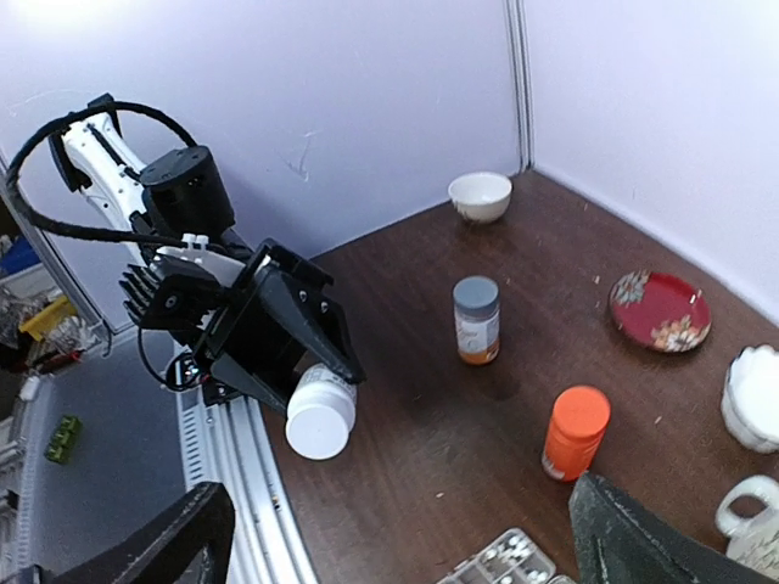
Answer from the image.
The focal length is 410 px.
- The orange bottle at x=582, y=408: which way does the white bottle at x=323, y=404 have to move to get there, right or left?
- right
- Would the gripper's fingertips be past the white bottle at x=323, y=404 after a 1.4 inches push forward?
- no
- Camera-relative depth: does the orange bottle at x=582, y=408 move closer or farther to get to the white bottle at x=323, y=404?
- closer
